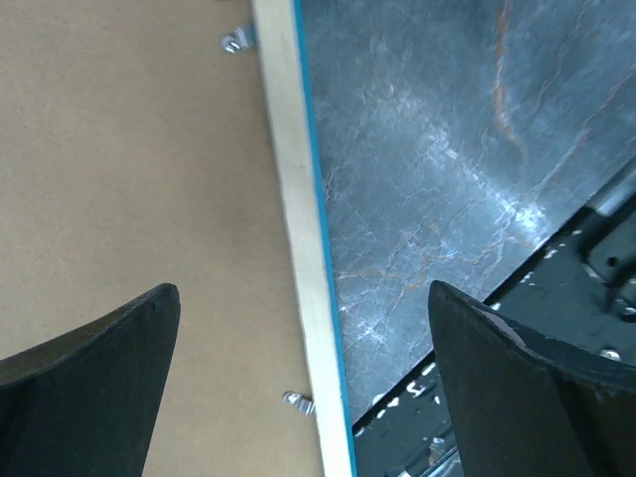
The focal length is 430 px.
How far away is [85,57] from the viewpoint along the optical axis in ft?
0.739

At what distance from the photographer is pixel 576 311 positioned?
0.268 m

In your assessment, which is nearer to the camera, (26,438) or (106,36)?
(26,438)

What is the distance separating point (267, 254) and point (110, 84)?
127 mm

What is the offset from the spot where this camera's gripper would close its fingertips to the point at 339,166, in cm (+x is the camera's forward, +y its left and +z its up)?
(9.8, -1.8, 6.0)

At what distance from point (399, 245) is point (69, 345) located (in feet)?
0.650

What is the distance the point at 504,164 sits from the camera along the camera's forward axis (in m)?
0.246

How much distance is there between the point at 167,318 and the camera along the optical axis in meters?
0.135

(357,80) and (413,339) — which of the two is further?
(413,339)

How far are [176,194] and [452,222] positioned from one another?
0.162 metres

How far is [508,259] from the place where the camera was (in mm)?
261

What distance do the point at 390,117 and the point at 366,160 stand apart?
27 millimetres

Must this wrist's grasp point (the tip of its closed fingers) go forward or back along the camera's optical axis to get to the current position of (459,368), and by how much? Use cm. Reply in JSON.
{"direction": "back", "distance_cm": 2.9}

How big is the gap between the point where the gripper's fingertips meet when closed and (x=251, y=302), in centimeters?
12.1

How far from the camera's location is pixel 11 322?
27.6 centimetres

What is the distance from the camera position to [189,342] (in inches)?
10.71

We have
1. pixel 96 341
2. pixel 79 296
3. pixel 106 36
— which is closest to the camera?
pixel 96 341

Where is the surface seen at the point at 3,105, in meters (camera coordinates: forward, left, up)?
(0.234, 0.176, 0.074)

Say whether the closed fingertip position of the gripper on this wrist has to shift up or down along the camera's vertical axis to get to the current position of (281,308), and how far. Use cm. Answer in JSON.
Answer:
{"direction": "down", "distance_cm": 2.4}

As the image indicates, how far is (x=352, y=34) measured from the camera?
22.8 centimetres

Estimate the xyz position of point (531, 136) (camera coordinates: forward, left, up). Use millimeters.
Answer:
(241, -119, 57)

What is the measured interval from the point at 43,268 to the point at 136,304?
0.615ft

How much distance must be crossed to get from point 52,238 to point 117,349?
19.6cm

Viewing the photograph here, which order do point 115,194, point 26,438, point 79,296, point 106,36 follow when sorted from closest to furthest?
point 26,438, point 106,36, point 115,194, point 79,296

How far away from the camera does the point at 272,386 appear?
0.281 m

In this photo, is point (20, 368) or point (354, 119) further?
point (354, 119)

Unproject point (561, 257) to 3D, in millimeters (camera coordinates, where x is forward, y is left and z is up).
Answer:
(260, -147, -12)
